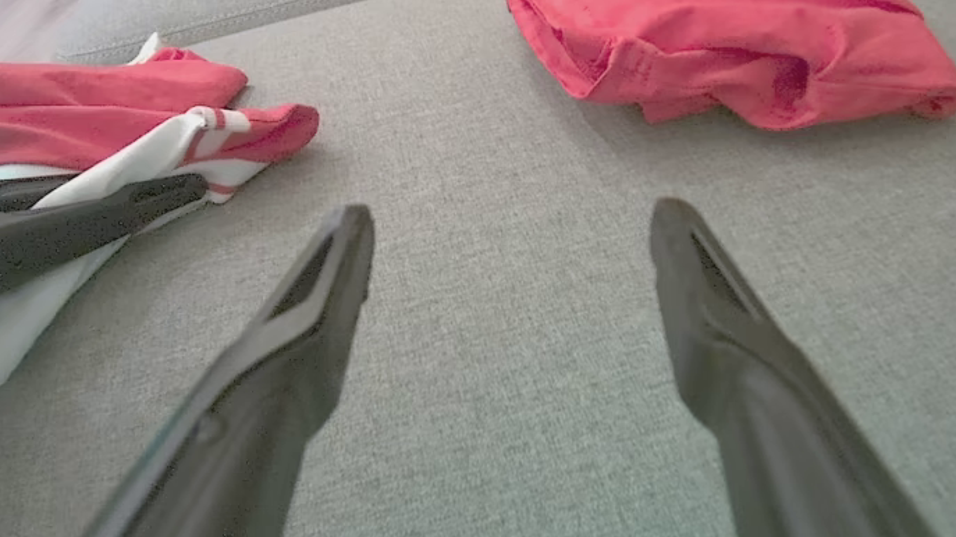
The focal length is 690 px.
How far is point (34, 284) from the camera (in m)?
0.220
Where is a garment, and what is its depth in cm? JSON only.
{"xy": [689, 18], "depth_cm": 24.5}
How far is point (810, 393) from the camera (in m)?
0.072
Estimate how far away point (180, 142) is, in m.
0.246
